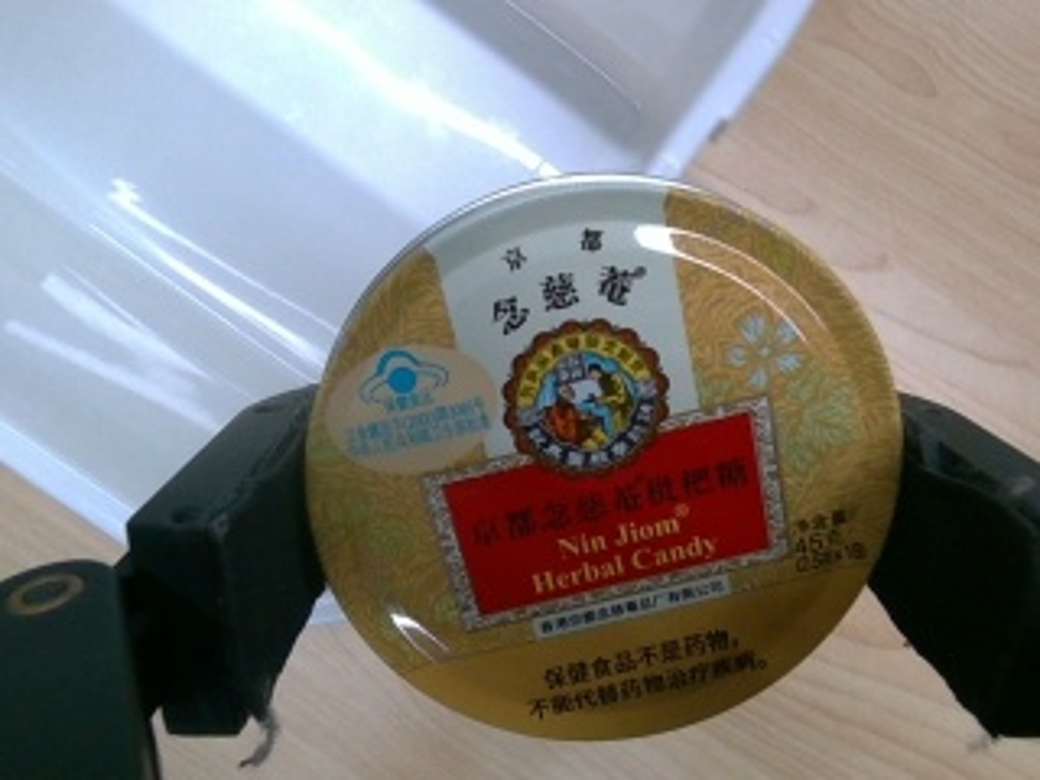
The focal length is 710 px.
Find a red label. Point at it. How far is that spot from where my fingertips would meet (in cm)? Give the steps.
Where the fingertips would meet: pixel (587, 430), depth ≈ 11.2 cm
Red label: pixel (563, 537), depth ≈ 7.1 cm
Ahead = object depth - fingertip depth = 7.1 - 11.2 = -4.1 cm
Right of the fingertips ≈ -0.6 cm
Down from the fingertips ≈ 0.8 cm
Total distance = sqrt(ahead^2 + right^2 + down^2) = sqrt((-4.1)^2 + (-0.6)^2 + 0.8^2) = 4.2 cm
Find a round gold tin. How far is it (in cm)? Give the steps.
Pixel: (606, 430)
Edges: (307, 456), (898, 456)
Size in pixels = 898 - 307 = 591 px
Actual size ≈ 6.0 cm
Distance = focal length * actual size / size in pixels = 710 * 6.0 / 591 = 7.2 cm
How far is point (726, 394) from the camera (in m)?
0.069
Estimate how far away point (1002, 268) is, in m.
0.251
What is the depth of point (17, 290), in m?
0.249
